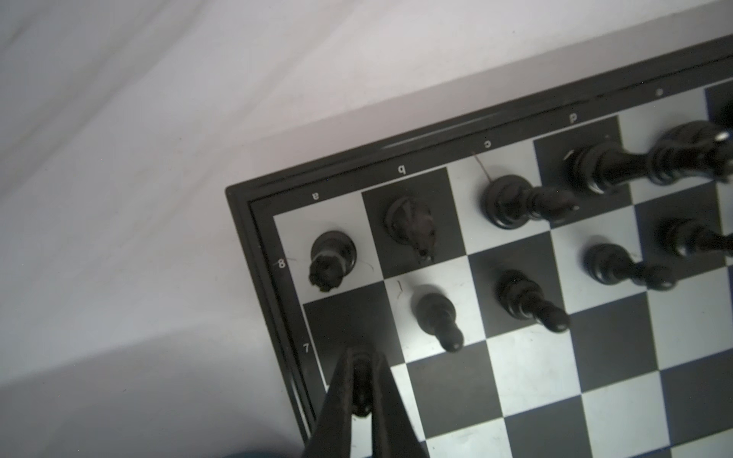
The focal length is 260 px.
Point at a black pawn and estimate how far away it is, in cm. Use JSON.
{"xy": [433, 309], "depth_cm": 10.1}
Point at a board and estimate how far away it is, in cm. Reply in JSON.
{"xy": [619, 387], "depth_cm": 11.4}
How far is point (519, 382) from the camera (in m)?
0.11
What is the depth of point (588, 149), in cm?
9.9
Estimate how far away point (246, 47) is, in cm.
11.6
